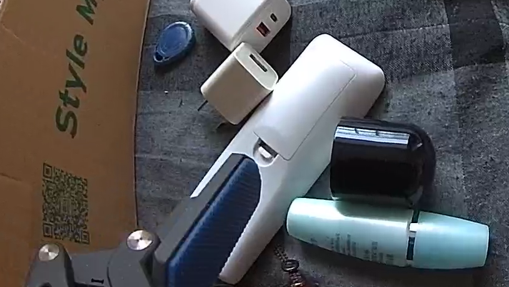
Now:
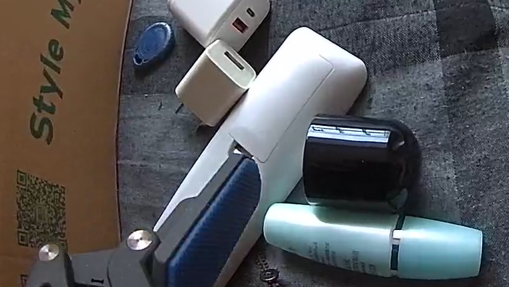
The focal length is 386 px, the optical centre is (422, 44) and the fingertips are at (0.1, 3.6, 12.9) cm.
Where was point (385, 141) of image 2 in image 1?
[405, 143]
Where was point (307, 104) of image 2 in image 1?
[331, 107]
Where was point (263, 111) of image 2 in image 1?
[288, 112]
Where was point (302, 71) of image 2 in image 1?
[325, 76]
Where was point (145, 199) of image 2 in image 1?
[165, 192]
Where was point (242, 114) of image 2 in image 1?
[267, 114]
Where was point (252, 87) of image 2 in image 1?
[276, 89]
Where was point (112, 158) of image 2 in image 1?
[131, 152]
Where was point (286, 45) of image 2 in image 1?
[308, 50]
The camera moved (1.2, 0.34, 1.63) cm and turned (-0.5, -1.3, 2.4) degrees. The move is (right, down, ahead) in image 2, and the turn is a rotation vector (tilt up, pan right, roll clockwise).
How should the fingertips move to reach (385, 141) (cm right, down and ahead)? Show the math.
Same point in image 1: (405, 143)
Lens distortion: small
Corrected for the turn = (405, 143) rotated by (0.5, 1.3, -2.4) degrees = (418, 140)
Parallax in x = 418 - 385 = 33 px
Pixels from centre = 418 - 422 = -4 px
Depth = (focal length * move right - pixels from centre * move ahead) / parallax = (386 * 1.2 - (-4) * 1.63) / 33 = (463.2 - (-6.52)) / 33 = 469.72 / 33 = 14.2 cm
Right of the camera = (x - centre x) * depth / focal length = (385 - 422) * 14.2 / 386 = -1.4 cm
Down from the camera = (y - centre y) * depth / focal length = (141 - 44) * 14.2 / 386 = 3.6 cm
Offset = (right, down, depth) - fingertips = (-1.4, 3.6, 14.2) - (0.1, 3.6, 12.9) = (-1.5, 0.0, 1.3) cm
Would closing now pinch that exact spot? maybe
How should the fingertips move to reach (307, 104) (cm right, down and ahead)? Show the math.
Same point in image 1: (331, 107)
Lens distortion: small
Corrected for the turn = (331, 107) rotated by (0.5, 1.3, -2.4) degrees = (343, 107)
Parallax in x = 343 - 307 = 36 px
Pixels from centre = 343 - 422 = -79 px
Depth = (focal length * move right - pixels from centre * move ahead) / parallax = (386 * 1.2 - (-79) * 1.63) / 36 = (463.2 - (-128.77)) / 36 = 591.97 / 36 = 16.4 cm
Right of the camera ≈ -5.1 cm
Down from the camera ≈ 2.6 cm
Offset = (right, down, depth) - fingertips = (-5.1, 2.6, 16.4) - (0.1, 3.6, 12.9) = (-5.2, -1.0, 3.5) cm
Would closing now pinch that exact spot? no
